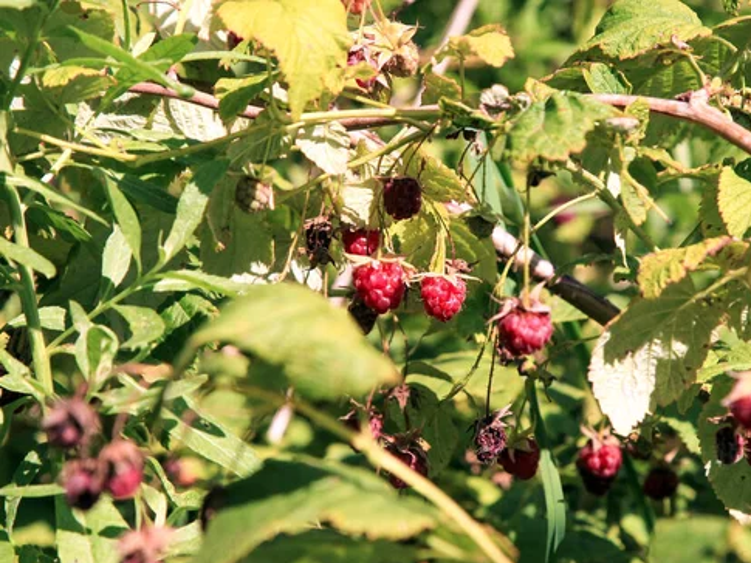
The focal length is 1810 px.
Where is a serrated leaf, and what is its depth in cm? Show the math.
Pixel: (298, 512)
Opposite edges: (205, 537), (428, 506)
Size in the image = √((428 - 205)² + (537 - 506)²) = 225 px
Real size ≈ 6.6 cm
Depth = focal length · real size / size in the image = 1810 · 6.6 / 225 = 53.1 cm
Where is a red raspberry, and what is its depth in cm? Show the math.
Pixel: (123, 467)
Opposite edges: (121, 440), (124, 498)
Size in the image = √((124 - 121)² + (498 - 440)²) = 58 px
Real size ≈ 1.8 cm
Depth = focal length · real size / size in the image = 1810 · 1.8 / 58 = 56.2 cm
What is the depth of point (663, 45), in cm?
81.9
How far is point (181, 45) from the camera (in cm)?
69.4
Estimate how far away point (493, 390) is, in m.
0.940
